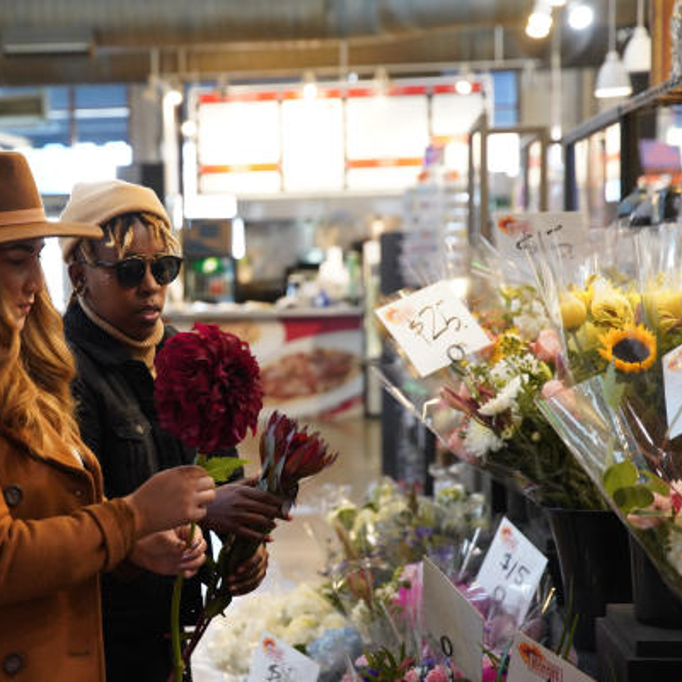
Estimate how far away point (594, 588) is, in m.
1.77
